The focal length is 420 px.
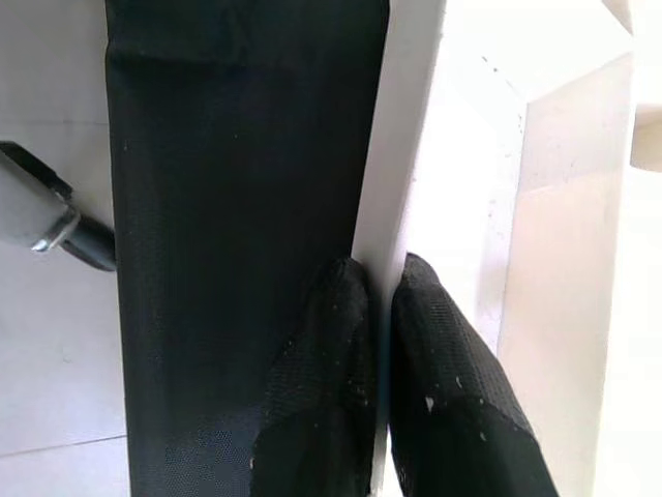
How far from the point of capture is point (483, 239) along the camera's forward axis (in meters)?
0.15

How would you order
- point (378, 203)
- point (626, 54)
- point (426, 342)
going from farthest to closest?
point (626, 54) > point (378, 203) > point (426, 342)

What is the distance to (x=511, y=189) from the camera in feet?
0.53

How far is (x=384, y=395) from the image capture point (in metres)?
0.07

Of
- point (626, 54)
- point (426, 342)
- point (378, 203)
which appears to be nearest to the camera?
point (426, 342)

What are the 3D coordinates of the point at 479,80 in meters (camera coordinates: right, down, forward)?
(0.053, -0.059, 0.149)

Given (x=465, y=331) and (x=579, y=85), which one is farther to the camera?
(x=579, y=85)

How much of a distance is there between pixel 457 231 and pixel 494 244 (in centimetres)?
2.1

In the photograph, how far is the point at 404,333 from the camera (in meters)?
0.07

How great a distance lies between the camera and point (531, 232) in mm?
163

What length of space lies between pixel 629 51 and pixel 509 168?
54 millimetres

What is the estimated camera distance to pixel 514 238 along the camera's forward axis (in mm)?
165

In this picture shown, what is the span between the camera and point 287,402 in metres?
0.06

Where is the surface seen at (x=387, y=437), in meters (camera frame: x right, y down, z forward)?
(0.010, 0.035, 0.077)

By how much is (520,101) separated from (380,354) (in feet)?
0.44

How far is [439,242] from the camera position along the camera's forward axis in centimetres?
14.2

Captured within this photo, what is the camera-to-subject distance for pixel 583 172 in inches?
6.05

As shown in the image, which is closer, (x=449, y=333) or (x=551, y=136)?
(x=449, y=333)

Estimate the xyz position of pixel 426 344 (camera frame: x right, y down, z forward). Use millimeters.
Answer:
(14, 15, 63)

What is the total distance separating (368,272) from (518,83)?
0.13 m

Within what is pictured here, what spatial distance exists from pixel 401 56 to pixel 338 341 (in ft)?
0.23

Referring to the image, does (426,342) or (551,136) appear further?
(551,136)

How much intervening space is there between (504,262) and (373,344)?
107 millimetres
